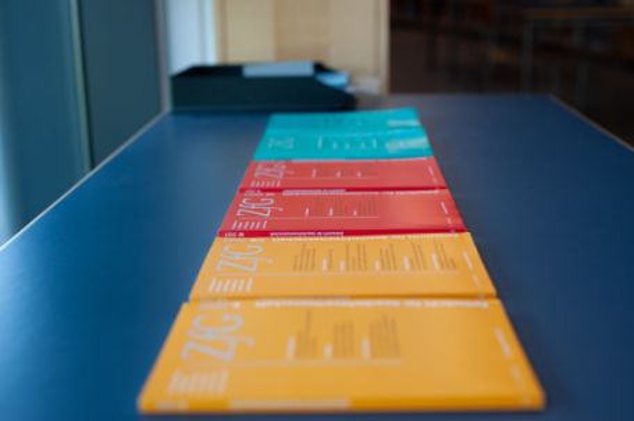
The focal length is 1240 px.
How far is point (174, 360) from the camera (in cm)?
93.2
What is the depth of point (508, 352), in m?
0.934
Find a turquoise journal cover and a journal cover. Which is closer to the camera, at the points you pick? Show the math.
Turquoise journal cover: at (344, 145), depth ≈ 151.5 cm
Journal cover: at (342, 357), depth ≈ 92.4 cm
Comparison: 92.4 < 151.5
Closer: journal cover
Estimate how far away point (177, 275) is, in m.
1.094
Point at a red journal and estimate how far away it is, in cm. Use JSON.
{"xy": [339, 213], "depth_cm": 121.7}
